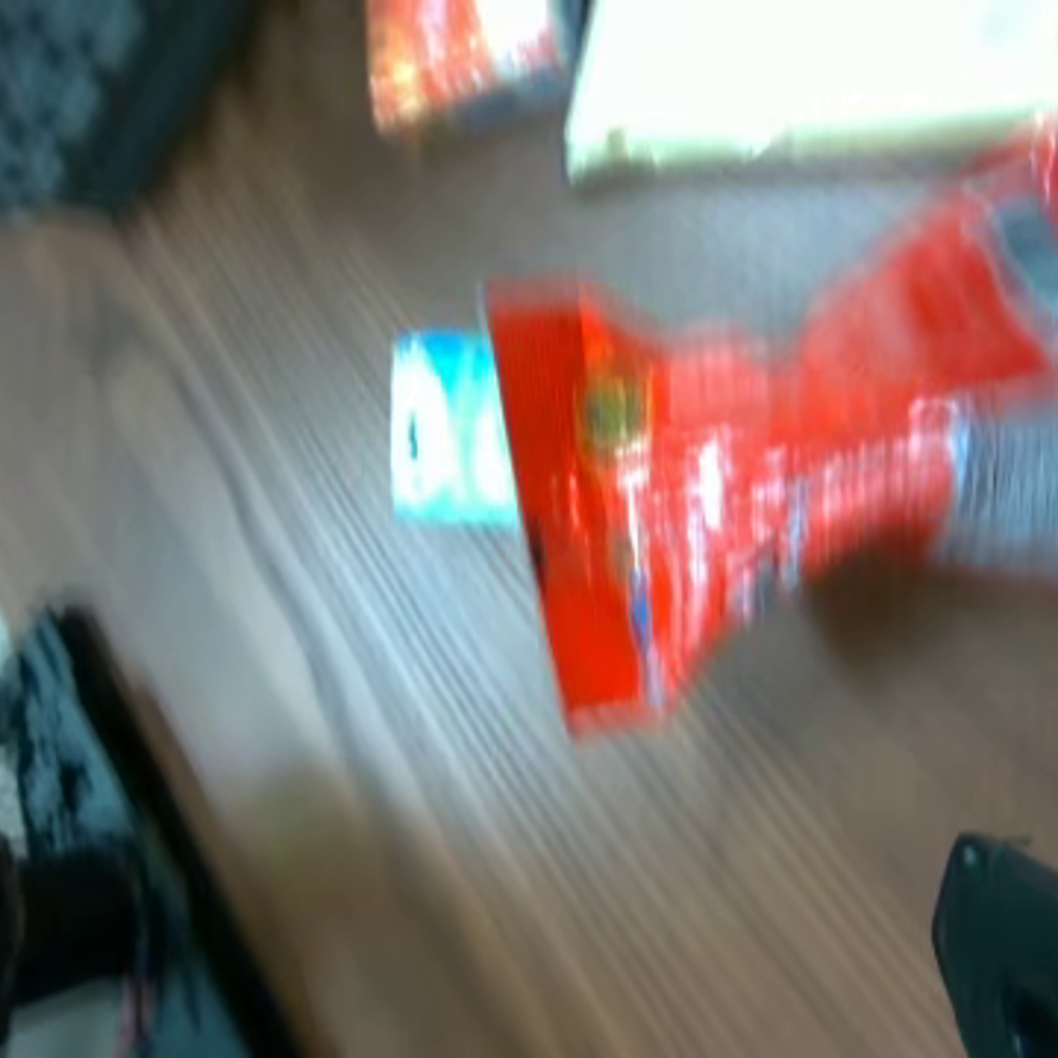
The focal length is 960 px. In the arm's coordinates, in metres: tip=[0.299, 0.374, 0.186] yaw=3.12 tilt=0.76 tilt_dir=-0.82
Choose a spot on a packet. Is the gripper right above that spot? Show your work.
Packet: at (727, 465)
Going straight down, the gripper lands at: (879, 708)
Offset right in the image ≈ -0.021 m
Offset up in the image ≈ 0.061 m
Image right, in the arm's axes = (cos(yaw), sin(yaw)) = (cos(3.12), sin(3.12)) = (-1.000, 0.022)
Image up, in the arm's axes = (-sin(yaw), cos(yaw)) = (-0.022, -1.000)
Move = offset right × image right + offset up × image up = -0.021 × (-1.000, 0.022) + 0.061 × (-0.022, -1.000) = (0.020, -0.061) m
New position = tip + move = (0.299, 0.374) + (0.020, -0.061) = (0.319, 0.313) m
Length of the move = √(0.020² + (-0.061)²) = 0.064 m
Lined up (within 0.02 m)? 0.064 ≥ 0.02, so no
